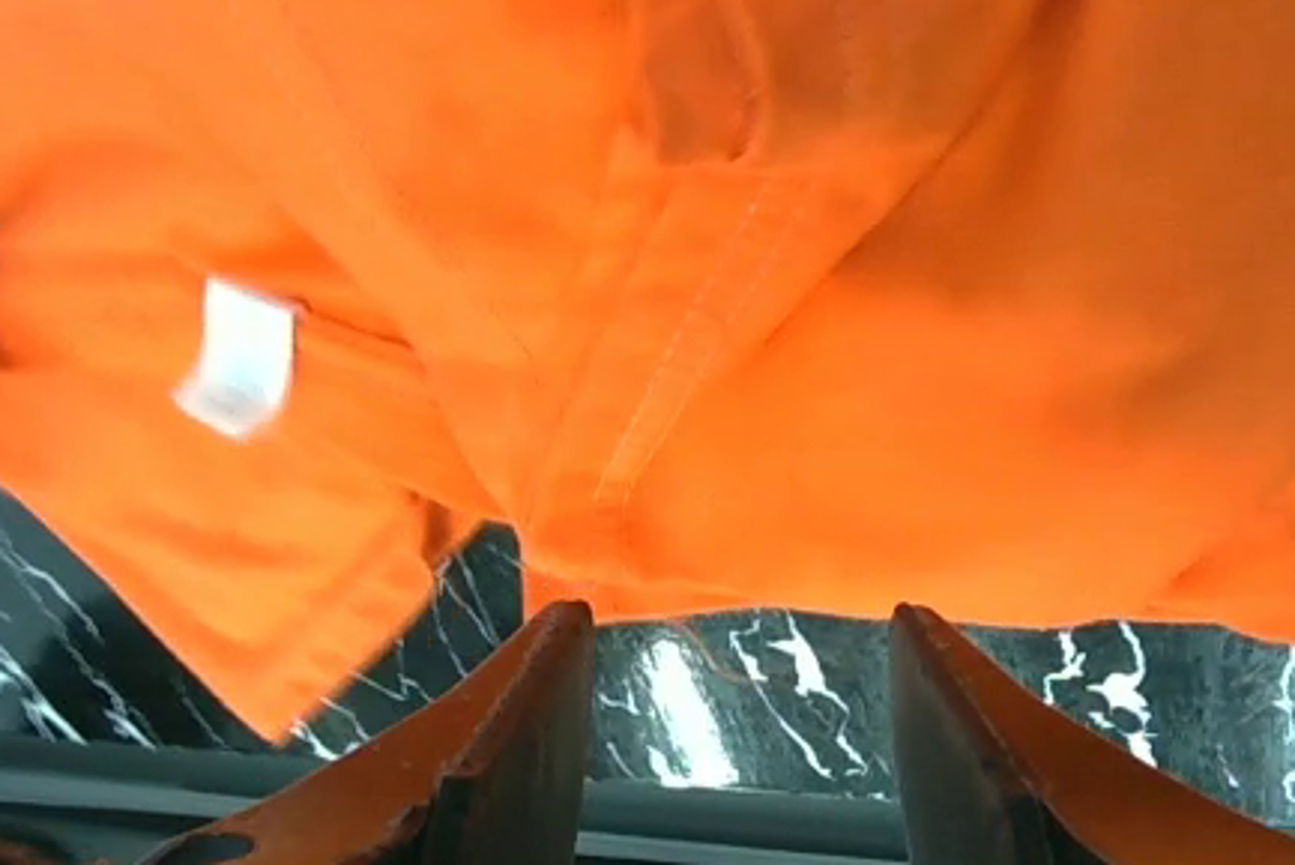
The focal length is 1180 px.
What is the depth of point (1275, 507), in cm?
16.9
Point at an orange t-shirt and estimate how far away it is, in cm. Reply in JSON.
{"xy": [847, 184], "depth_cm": 15.2}
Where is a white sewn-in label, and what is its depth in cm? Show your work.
Position in the image: (237, 381)
Opposite edges: (219, 433), (259, 296)
Span in pixels = √((259 - 219)² + (433 - 296)²) = 143 px
Actual span ≈ 2.9 cm
Depth = focal length · actual span / span in pixels = 1180 · 2.9 / 143 = 23.9 cm
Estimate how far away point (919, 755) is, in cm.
12.8
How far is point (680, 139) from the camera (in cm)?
14.2
